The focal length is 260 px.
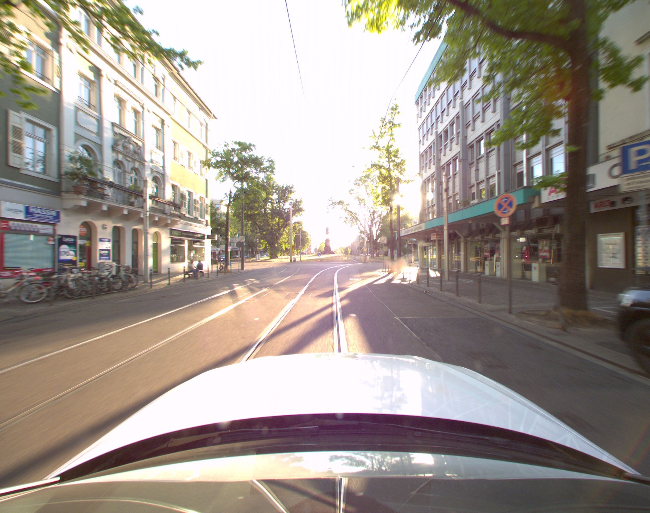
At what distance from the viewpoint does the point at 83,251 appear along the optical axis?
1561cm

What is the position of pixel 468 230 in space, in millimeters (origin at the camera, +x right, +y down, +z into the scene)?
(10458, -1823, 18870)

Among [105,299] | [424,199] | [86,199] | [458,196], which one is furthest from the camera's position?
[424,199]

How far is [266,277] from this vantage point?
18.6m

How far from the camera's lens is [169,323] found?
6.14 metres

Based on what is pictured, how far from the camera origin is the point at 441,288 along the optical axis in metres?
11.2

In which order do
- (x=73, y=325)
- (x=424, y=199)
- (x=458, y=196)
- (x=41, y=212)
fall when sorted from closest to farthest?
(x=73, y=325) → (x=41, y=212) → (x=458, y=196) → (x=424, y=199)

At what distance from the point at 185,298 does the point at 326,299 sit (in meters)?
5.06

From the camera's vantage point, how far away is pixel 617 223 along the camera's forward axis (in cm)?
844

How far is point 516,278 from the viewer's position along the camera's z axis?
13.6 metres

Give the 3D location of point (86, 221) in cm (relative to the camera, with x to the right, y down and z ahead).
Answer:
(-1310, -192, 1497)

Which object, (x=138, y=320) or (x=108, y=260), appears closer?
(x=138, y=320)

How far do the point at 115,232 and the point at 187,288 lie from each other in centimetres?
892

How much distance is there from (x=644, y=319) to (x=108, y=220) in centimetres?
2182

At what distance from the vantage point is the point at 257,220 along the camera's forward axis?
6449cm

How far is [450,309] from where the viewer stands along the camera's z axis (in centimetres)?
732

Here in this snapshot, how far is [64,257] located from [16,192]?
3418 mm

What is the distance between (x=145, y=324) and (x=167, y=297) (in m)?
4.98

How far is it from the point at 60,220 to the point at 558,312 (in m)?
19.9

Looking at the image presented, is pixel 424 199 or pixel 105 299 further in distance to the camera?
pixel 424 199

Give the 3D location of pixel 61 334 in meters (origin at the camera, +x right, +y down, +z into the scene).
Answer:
(-5.23, 1.53, 5.45)

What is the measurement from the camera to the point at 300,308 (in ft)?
25.1

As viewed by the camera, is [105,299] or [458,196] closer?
[105,299]
